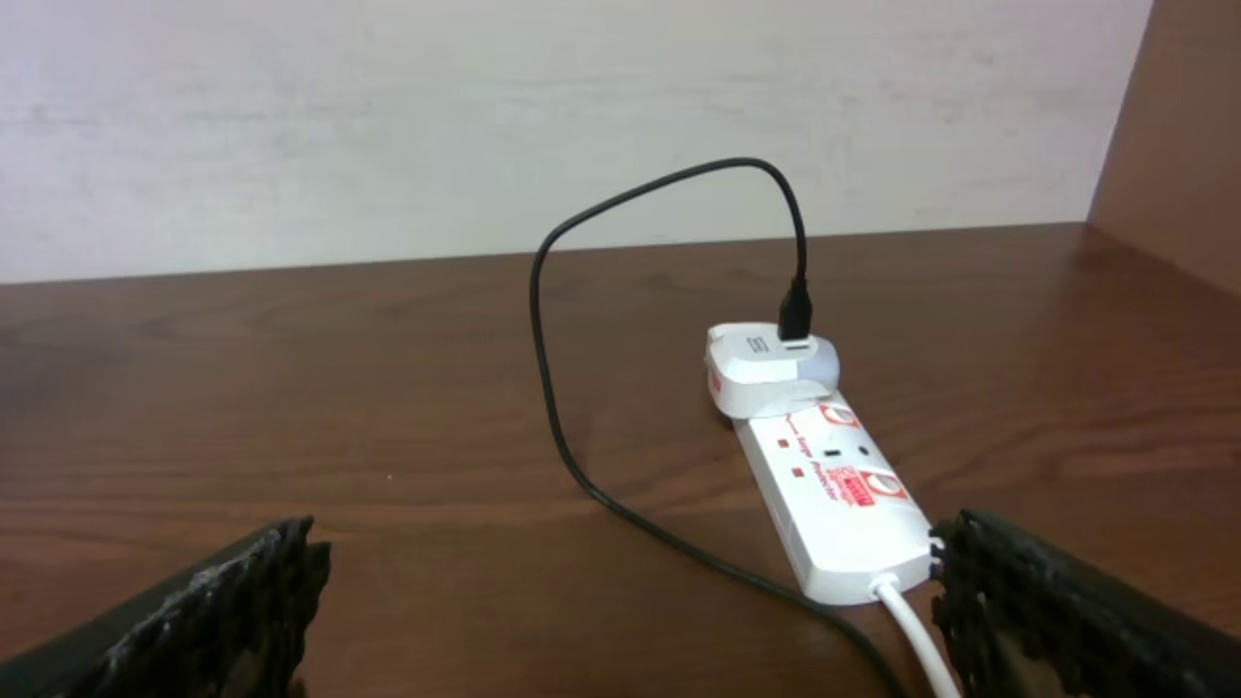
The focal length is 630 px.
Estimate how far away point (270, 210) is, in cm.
57.3
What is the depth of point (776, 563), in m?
0.287
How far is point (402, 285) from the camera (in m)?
0.566
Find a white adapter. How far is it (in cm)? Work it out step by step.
Position in the image: (768, 375)
Opposite edges: (708, 371), (838, 371)
Size in the image = 838 - 708 = 130 px
True size ~ 7.1 cm
Depth = focal length * true size / size in the image = 630 * 7.1 / 130 = 34.4 cm
